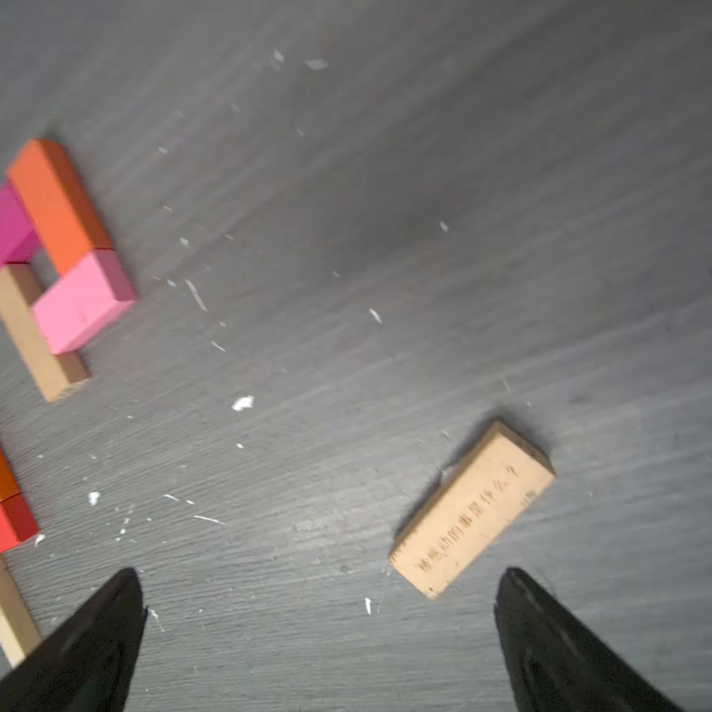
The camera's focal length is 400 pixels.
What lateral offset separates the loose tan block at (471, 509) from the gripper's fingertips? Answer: 5.7 centimetres right
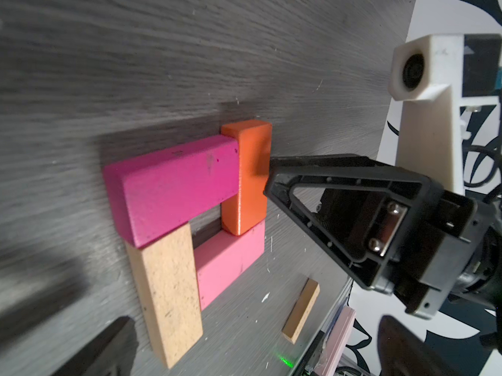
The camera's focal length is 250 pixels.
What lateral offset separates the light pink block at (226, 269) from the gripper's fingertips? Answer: 1.4 centimetres left
